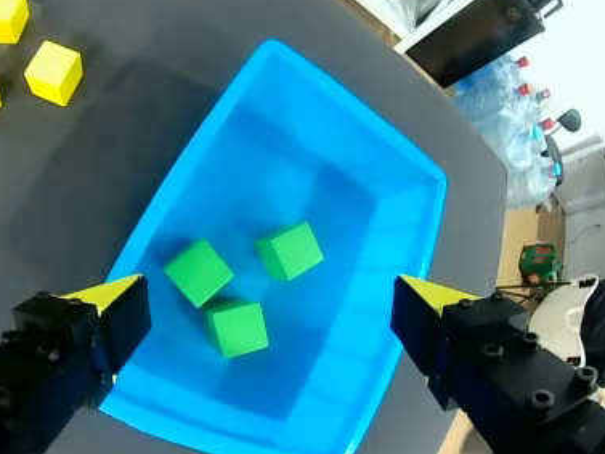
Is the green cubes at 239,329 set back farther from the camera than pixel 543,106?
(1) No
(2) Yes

1

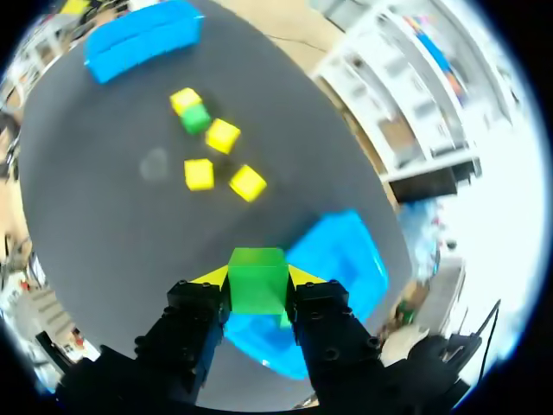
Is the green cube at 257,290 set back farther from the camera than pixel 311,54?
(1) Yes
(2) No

2

